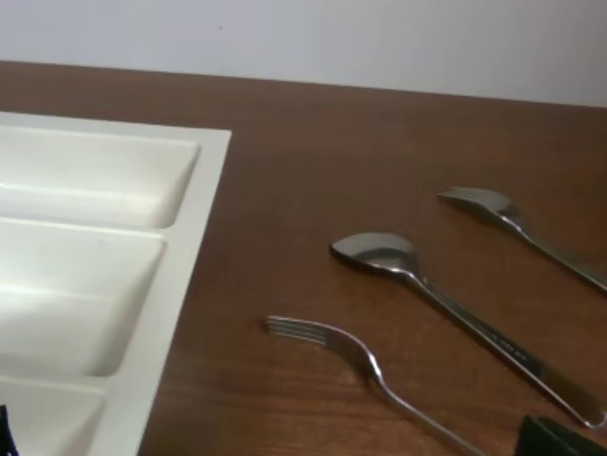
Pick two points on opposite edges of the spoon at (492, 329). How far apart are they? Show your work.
Actual size ≈ 17.6 cm
Opposite edges: (352, 235), (601, 403)
Size in pixels = √((601 - 352)² + (403 - 235)²) = 300 px
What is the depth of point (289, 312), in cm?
32.2
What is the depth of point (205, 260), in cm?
35.7
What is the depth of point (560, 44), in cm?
54.1
